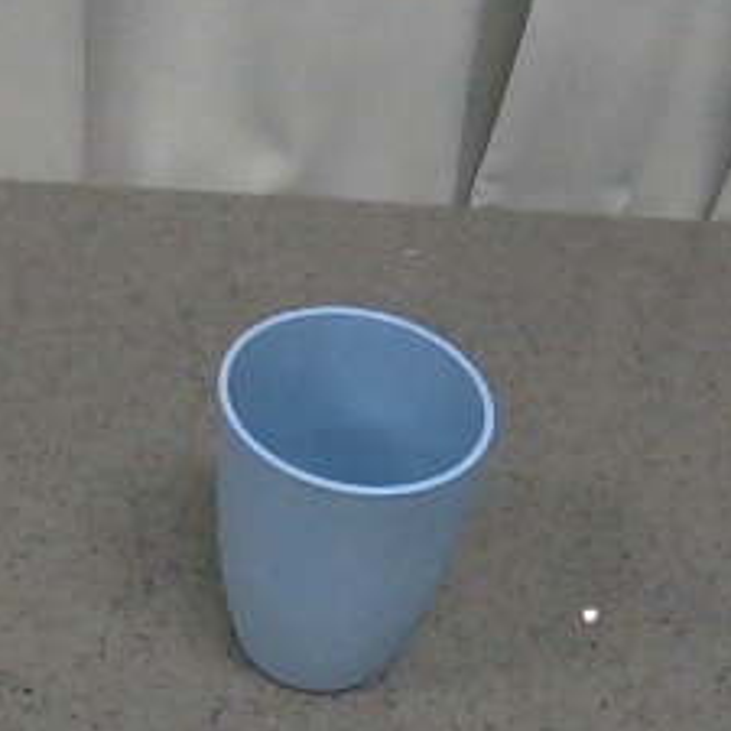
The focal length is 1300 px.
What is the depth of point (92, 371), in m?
0.54
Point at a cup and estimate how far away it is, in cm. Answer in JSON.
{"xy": [352, 414], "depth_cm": 42.1}
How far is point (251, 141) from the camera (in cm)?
64.9
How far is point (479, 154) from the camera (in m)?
0.65
